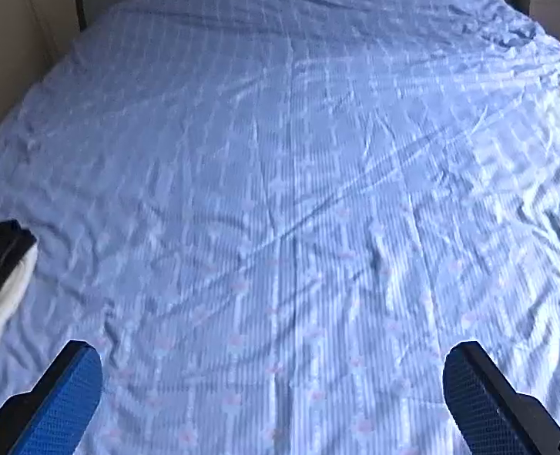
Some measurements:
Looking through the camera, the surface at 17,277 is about 703 mm away.
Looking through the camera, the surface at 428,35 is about 1209 mm away.
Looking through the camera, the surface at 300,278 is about 659 mm away.
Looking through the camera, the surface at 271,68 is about 1150 mm away.
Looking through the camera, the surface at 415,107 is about 942 mm away.
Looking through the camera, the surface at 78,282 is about 709 mm away.
